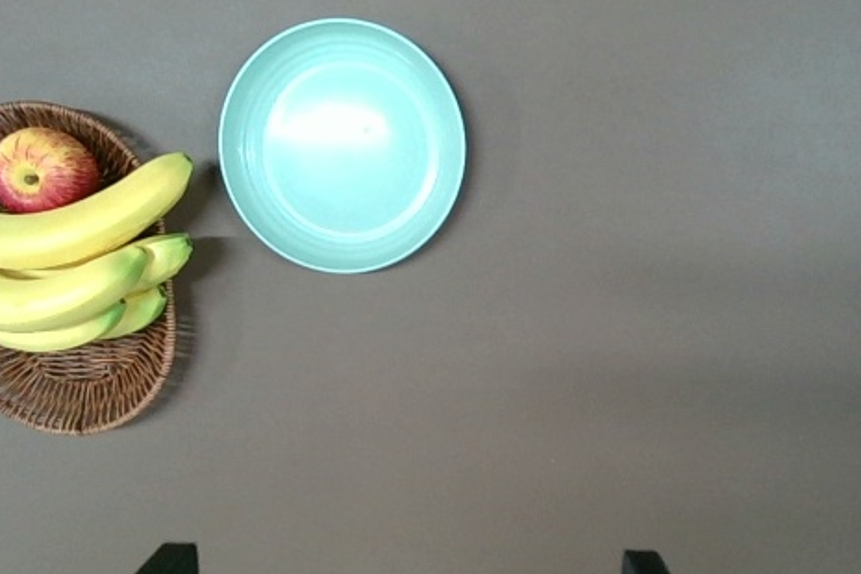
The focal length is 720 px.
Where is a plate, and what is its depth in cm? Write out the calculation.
Location: (343, 147)
Opposite edges: (342, 19), (342, 273)
Size in the image = 273 - 19 = 254 px
Physical size ≈ 19.8 cm
Depth = focal length × physical size / size in the image = 720 × 19.8 / 254 = 56.1 cm
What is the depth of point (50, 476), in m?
0.671
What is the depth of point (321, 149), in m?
0.589
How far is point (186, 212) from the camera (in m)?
0.611
